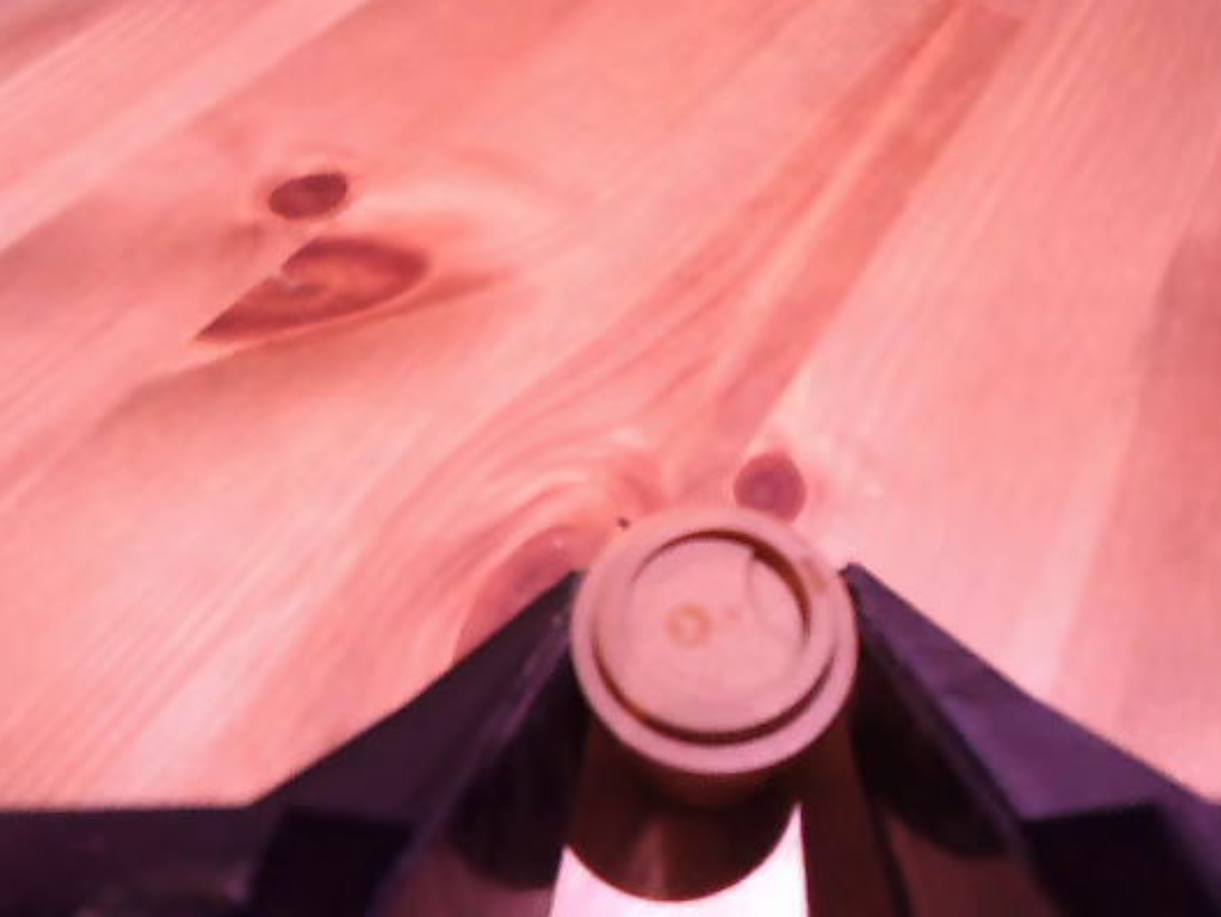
1. Determine whether the tan coffee capsule near x=716, y=632 is wider than 1 centimeter.
[A] Yes
[B] No
A
2. Camera-to-tan coffee capsule near x=716, y=632 range?
[A] 10.6 centimeters
[B] 5.5 centimeters
A
